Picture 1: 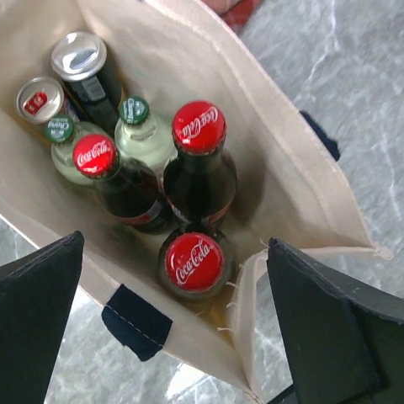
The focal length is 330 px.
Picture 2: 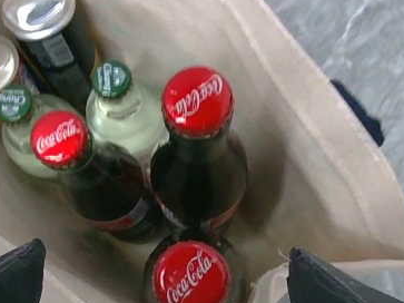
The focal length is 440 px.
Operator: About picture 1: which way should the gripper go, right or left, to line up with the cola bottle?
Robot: Left.
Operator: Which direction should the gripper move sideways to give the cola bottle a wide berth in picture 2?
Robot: Right.
